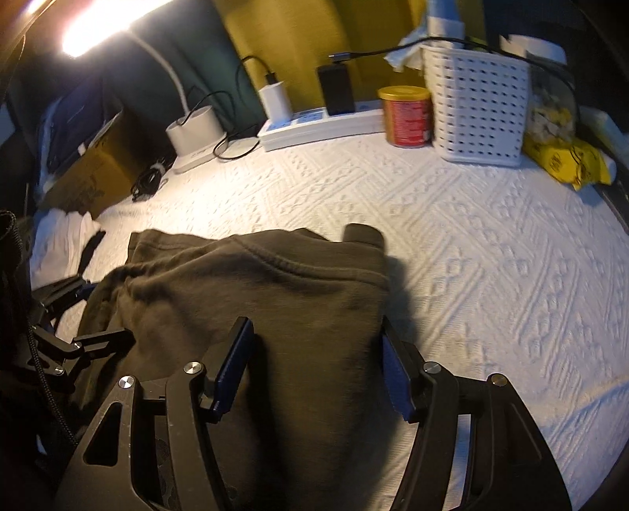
I want to know how far the spot at (328, 363) is from the camera.
Answer:
9.8 centimetres.
Tell me how far into the scene the spot at (238, 341) sits, measured from the camera.
Answer:
9.4 centimetres.
How much more remote from the camera is the spot at (108, 194) than the spot at (429, 258)?
Answer:
18.6 centimetres.
